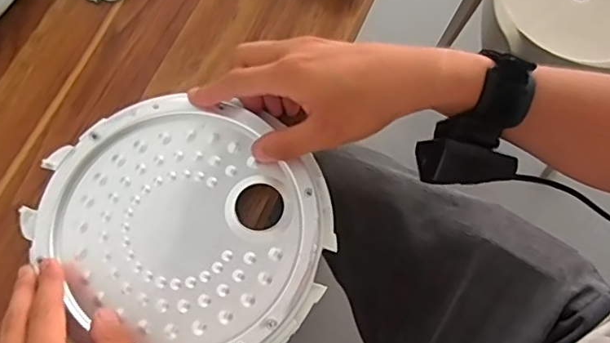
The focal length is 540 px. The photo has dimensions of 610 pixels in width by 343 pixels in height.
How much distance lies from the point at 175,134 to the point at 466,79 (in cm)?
20.4

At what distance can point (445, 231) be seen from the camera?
53.0 cm

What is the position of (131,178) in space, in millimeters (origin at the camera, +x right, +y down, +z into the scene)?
(-119, 5, 380)

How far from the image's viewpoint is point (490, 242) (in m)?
0.508

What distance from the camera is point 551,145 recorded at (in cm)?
36.5

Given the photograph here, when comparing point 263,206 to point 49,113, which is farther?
point 49,113

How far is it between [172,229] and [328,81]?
14.5 centimetres

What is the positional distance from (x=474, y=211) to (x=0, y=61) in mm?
436

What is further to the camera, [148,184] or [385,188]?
[385,188]

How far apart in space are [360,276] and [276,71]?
0.290 metres

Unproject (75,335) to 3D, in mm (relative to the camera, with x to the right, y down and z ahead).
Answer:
(-141, 101, 340)

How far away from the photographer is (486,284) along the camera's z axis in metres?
0.506

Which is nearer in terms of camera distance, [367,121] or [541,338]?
[367,121]

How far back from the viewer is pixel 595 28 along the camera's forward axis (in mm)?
747

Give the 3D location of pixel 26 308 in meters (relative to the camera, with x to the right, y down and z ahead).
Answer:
(-0.161, 0.080, 0.322)

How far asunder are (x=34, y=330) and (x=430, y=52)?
0.926 feet

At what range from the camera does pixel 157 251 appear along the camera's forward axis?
364 millimetres

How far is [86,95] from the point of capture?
1.352 feet

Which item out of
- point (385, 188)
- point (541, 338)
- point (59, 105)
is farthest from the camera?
point (385, 188)

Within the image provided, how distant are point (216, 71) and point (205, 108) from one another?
0.041 m

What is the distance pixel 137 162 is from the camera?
0.383 metres

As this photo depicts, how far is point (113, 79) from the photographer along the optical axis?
41.7 centimetres

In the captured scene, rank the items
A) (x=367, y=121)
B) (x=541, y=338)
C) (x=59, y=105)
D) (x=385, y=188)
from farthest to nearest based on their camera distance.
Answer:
(x=385, y=188) → (x=541, y=338) → (x=59, y=105) → (x=367, y=121)
